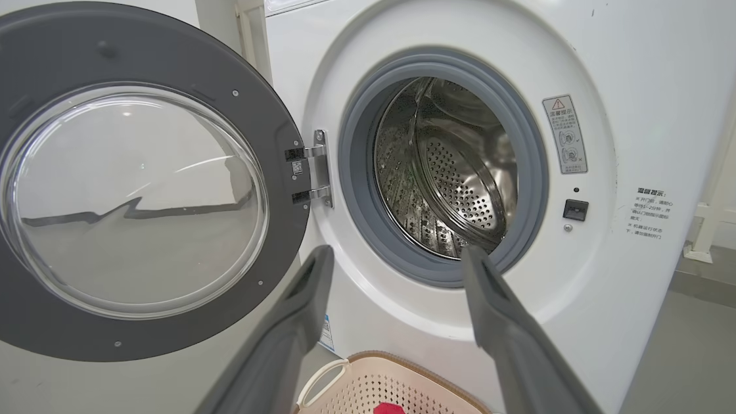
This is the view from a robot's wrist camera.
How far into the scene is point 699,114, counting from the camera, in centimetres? 24.6
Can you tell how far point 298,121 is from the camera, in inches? 23.0
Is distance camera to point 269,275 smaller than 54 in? yes
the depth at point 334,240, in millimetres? 631
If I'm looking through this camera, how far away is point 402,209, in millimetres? 802
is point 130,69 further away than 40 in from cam no
